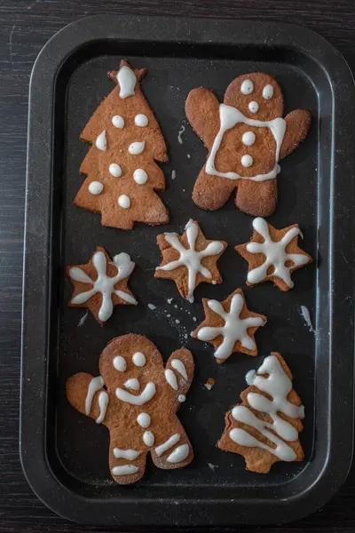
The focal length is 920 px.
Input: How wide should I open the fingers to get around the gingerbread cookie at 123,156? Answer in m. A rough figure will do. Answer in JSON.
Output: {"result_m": 0.06}
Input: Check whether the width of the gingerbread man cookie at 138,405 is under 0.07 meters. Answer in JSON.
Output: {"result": false}
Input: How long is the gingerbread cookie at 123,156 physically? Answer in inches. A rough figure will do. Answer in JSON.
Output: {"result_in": 5}
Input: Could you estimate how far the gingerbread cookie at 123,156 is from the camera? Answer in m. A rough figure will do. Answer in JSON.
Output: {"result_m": 0.69}
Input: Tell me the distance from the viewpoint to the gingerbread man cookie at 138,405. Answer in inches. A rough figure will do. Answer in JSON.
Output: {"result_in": 27}
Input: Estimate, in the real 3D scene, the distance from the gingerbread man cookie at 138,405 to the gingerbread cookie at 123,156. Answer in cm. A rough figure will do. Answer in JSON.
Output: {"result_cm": 19}
